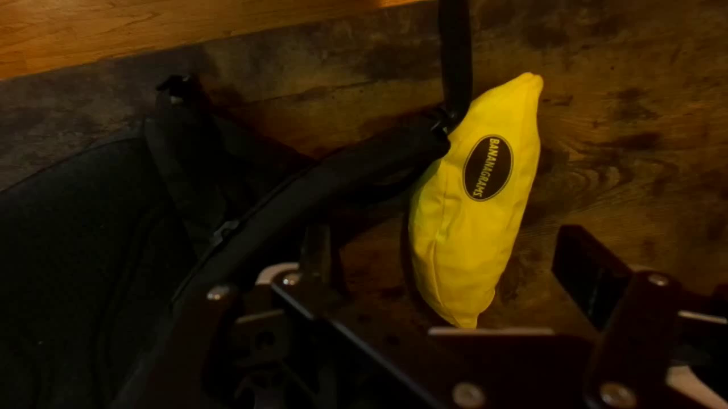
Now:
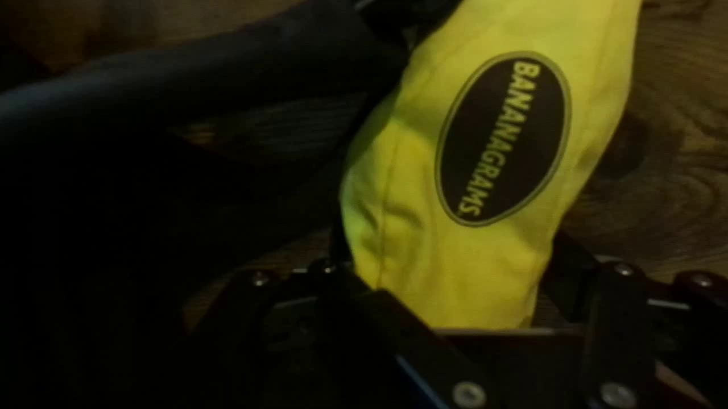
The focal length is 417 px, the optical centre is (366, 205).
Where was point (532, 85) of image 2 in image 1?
[497, 147]
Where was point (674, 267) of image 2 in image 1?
[573, 216]
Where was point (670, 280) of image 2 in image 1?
[572, 221]
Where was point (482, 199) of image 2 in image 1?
[482, 189]
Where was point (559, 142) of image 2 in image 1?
[510, 167]
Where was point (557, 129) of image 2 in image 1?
[508, 162]
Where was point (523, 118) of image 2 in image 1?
[495, 159]
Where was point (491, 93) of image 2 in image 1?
[482, 150]
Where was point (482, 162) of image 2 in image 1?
[481, 175]
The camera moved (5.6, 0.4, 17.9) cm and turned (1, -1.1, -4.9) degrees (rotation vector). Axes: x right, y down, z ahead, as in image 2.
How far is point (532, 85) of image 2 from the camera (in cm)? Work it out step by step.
In image 1: (497, 147)
Lens distortion: small
Without the rotation = (497, 147) rotated by (-1, 1.1, 4.9) degrees = (510, 166)
Parallax in y = 166 - 85 = 81 px
Pixels from centre = 166 - 205 = -39 px
Depth = (focal length * move down - pixels from centre * move ahead) / parallax = (417 * 0.4 - (-39) * 17.9) / 81 = (166.8 - (-698.1)) / 81 = 864.9 / 81 = 10.7 cm
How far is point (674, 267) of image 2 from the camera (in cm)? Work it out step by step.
In image 1: (573, 216)
Lens distortion: small
Without the rotation = (573, 216) rotated by (-1, 1.1, 4.9) degrees = (581, 242)
Parallax in x = 581 - 674 = -93 px
Pixels from centre = 581 - 366 = 215 px
Depth = (focal length * move right - pixels from centre * move ahead) / parallax = (417 * 5.6 - 215 * 17.9) / (-93) = (2335.2 - 3848.5) / (-93) = -1513.3 / (-93) = 16.3 cm
